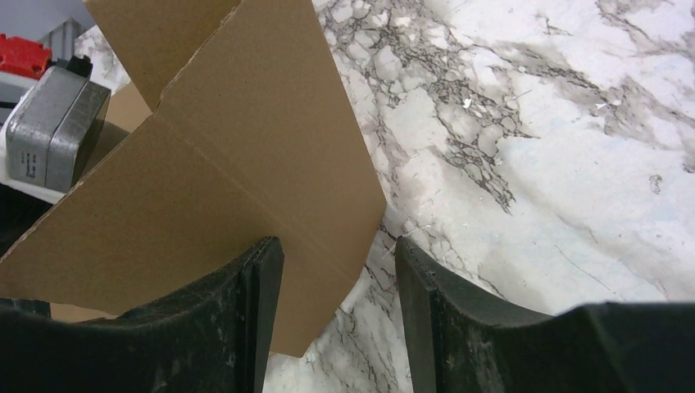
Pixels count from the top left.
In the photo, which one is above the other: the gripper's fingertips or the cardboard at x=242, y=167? the cardboard at x=242, y=167
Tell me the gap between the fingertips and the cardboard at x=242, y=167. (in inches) 2.0in
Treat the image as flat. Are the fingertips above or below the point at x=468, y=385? above
